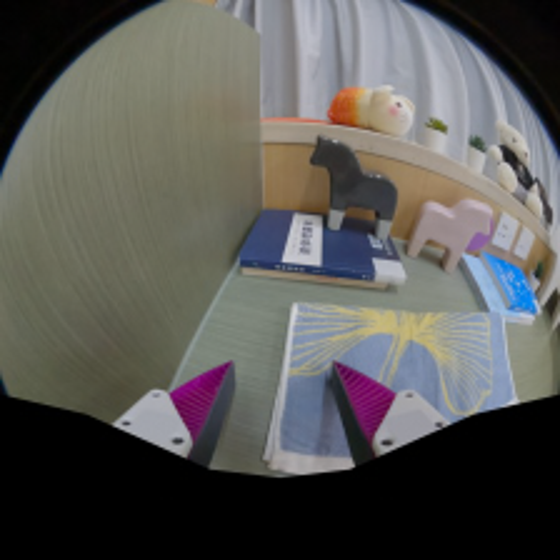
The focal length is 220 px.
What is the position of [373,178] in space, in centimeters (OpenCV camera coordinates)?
(13.0, -14.0, 26.3)

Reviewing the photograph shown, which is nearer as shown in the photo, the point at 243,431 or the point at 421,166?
the point at 243,431

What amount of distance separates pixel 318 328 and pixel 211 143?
23.1cm

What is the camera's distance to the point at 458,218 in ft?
0.834

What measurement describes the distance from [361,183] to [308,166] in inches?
4.40

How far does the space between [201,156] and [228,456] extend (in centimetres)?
28.0

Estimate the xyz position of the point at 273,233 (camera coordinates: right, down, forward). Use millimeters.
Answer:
(-10, -70, 331)

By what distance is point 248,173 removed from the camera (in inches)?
12.01

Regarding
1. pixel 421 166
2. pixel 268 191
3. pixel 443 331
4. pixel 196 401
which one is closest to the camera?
pixel 196 401

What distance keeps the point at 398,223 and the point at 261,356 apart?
0.340m

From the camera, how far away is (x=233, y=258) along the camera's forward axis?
1.039 ft

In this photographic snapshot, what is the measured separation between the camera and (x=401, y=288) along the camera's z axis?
28.8cm

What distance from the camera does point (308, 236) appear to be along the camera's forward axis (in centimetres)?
32.6

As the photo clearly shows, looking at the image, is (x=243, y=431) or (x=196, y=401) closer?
(x=196, y=401)

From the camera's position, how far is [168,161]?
0.455 ft

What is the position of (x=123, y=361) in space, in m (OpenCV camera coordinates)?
(-0.117, 0.061, 0.122)

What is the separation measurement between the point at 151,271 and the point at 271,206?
302 mm

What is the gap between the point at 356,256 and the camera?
289 millimetres

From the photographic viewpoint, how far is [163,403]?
0.280ft

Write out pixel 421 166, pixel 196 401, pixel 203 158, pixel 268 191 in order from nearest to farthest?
pixel 196 401 → pixel 203 158 → pixel 421 166 → pixel 268 191

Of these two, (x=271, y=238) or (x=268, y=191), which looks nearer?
(x=271, y=238)

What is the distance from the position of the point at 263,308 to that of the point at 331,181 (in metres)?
0.202

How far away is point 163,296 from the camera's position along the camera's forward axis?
17.0cm
